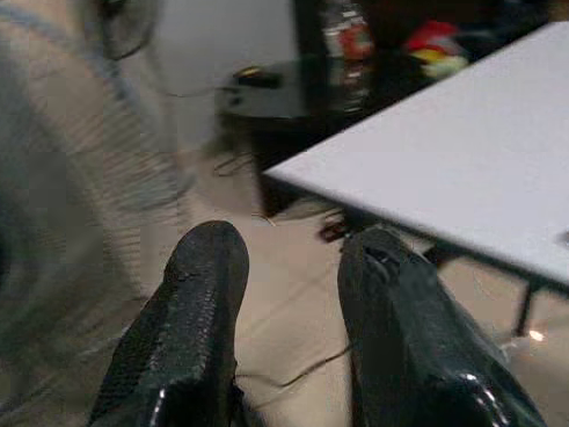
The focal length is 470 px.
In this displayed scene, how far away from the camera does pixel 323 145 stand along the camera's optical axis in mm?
560

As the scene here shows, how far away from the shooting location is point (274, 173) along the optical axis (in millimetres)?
501

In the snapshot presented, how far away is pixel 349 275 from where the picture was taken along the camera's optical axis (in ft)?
0.31

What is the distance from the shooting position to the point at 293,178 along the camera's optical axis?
0.49 m

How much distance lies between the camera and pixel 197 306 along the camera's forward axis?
0.216 ft

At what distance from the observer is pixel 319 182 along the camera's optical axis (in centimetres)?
48.4

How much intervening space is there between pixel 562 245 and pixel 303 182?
0.23m

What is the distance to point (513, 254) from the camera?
1.130ft

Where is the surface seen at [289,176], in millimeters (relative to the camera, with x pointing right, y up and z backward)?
(4, 38, -495)

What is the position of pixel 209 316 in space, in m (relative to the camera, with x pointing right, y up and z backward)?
(-0.010, -0.014, -0.064)

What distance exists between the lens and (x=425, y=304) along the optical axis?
0.222ft

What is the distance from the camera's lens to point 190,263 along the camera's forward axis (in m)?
0.07

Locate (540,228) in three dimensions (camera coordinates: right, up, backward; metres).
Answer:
(0.192, -0.011, -0.365)
